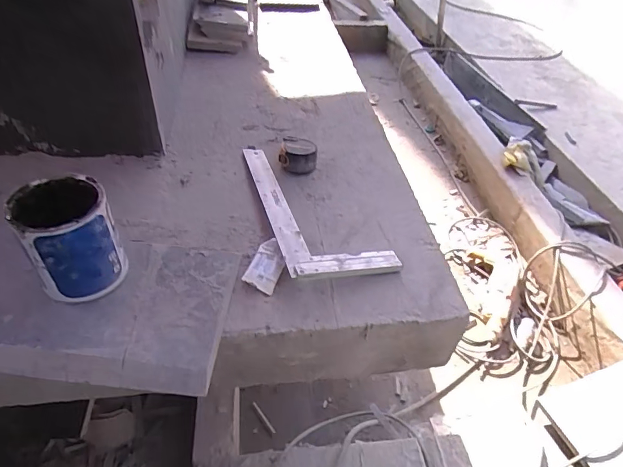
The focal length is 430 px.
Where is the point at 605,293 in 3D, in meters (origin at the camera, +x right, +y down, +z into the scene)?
(0.894, 0.182, 1.314)

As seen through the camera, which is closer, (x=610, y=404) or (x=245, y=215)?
(x=245, y=215)

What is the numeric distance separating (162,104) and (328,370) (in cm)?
58.9

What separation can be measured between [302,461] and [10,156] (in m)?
0.83

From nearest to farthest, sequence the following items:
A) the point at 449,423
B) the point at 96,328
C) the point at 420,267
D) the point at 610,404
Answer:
the point at 96,328 < the point at 420,267 < the point at 610,404 < the point at 449,423

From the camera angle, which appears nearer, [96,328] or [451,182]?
[96,328]

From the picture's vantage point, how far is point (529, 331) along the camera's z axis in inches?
54.81

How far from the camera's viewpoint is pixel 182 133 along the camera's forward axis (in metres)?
0.86

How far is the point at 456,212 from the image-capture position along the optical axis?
1889 millimetres

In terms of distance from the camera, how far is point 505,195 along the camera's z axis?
173.3 centimetres

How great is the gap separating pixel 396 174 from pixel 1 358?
63.4cm

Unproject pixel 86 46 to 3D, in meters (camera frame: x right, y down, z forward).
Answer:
(-0.342, -0.284, 0.654)

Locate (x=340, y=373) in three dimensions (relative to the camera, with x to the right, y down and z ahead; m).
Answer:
(0.042, 0.200, 0.616)

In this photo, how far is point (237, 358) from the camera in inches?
22.43

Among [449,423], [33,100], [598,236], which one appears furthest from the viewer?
[598,236]

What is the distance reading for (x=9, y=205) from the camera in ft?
1.56

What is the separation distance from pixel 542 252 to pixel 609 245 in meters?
0.40

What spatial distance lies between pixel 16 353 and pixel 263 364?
0.942ft

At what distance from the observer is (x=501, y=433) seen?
116.4 centimetres

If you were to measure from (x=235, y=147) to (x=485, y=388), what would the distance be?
1017 millimetres

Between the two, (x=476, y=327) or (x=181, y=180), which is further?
(x=476, y=327)

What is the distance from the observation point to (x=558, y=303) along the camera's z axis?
1.45m

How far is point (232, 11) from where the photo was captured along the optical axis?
1.22m
